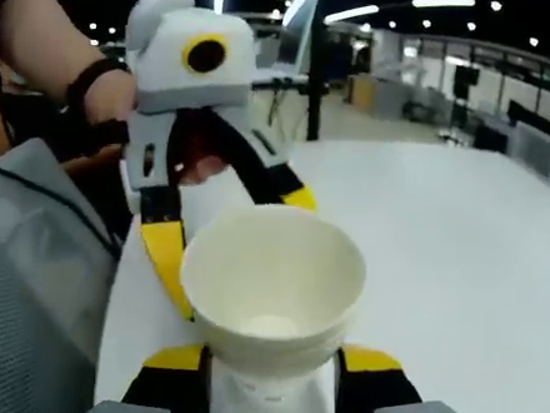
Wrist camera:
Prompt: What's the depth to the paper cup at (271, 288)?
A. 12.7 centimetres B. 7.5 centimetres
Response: A. 12.7 centimetres

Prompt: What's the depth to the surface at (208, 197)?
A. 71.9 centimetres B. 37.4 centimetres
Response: B. 37.4 centimetres

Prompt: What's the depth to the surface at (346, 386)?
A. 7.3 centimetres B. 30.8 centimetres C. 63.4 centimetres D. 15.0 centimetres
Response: A. 7.3 centimetres

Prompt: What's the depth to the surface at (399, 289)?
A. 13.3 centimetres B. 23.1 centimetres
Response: B. 23.1 centimetres

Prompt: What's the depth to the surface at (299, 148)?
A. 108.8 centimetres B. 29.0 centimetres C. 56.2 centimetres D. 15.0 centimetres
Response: C. 56.2 centimetres

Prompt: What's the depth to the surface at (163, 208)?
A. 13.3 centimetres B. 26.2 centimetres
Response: A. 13.3 centimetres

